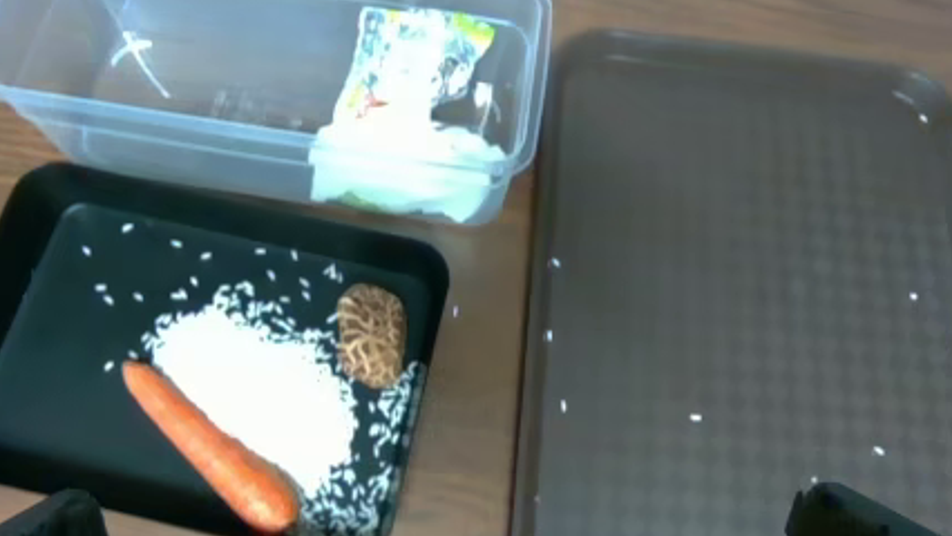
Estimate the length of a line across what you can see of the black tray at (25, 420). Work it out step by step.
Physical span: about 18.9 cm
Edge pixels: (137, 512), (214, 195)
Span in pixels = sqrt((214 - 137)^2 + (512 - 195)^2) = 326 px
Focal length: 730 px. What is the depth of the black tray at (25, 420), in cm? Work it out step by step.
Distance = focal length * physical span / span in pixels = 730 * 18.9 / 326 = 42.3 cm
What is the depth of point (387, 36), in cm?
45.3
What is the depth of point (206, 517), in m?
0.41
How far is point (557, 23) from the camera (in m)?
0.55
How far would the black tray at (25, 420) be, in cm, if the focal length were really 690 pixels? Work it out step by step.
Distance = focal length * physical span / span in pixels = 690 * 18.9 / 326 = 40.0 cm
